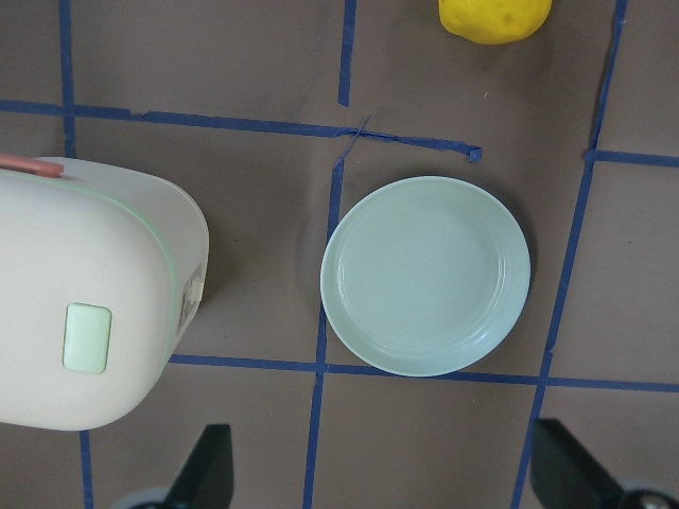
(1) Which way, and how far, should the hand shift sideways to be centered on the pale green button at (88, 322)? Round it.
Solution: 17 cm left
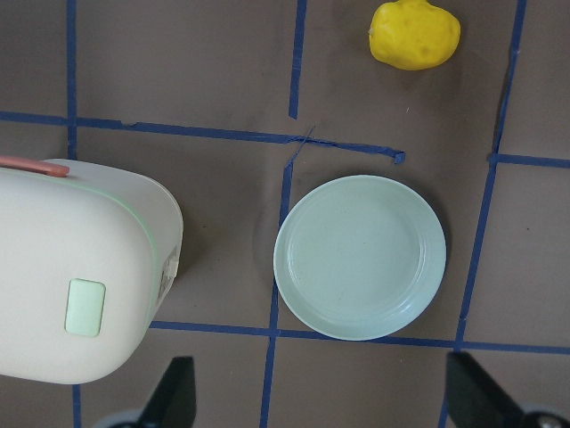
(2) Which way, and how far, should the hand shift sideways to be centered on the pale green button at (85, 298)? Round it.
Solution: 16 cm left
